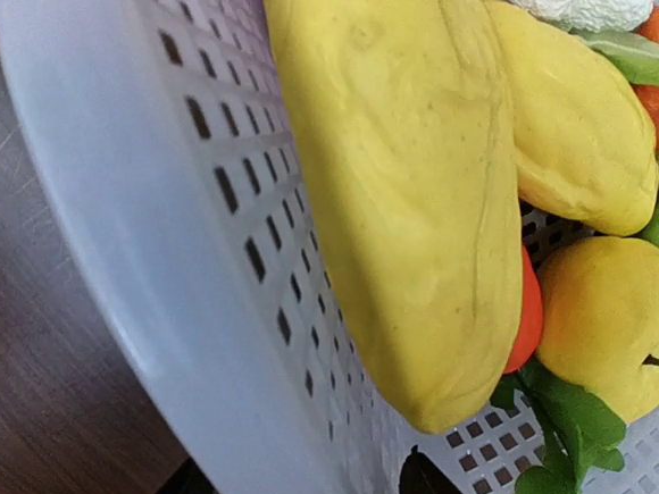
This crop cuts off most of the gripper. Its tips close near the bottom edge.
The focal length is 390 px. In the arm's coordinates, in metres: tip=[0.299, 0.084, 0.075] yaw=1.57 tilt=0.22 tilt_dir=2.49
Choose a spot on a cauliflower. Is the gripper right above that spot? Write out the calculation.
Cauliflower: at (594, 16)
Spot straight below the gripper: (284, 363)
Gap right in the image ≈ 0.105 m
Gap up in the image ≈ 0.137 m
Image right, in the arm's axes = (cos(yaw), sin(yaw)) = (cos(1.57), sin(1.57)) = (0.001, 1.000)
Image up, in the arm's axes = (-sin(yaw), cos(yaw)) = (-1.000, 0.001)
Move = gap right × image right + gap up × image up = 0.105 × (0.001, 1.000) + 0.137 × (-1.000, 0.001) = (-0.137, 0.105) m
Goal = tip + move = (0.299, 0.084) + (-0.137, 0.105) = (0.162, 0.189) m
Distance to move = √((-0.137)² + 0.105²) = 0.173 m
Lined up (within 0.02 m)? 0.173 ≥ 0.02, so no
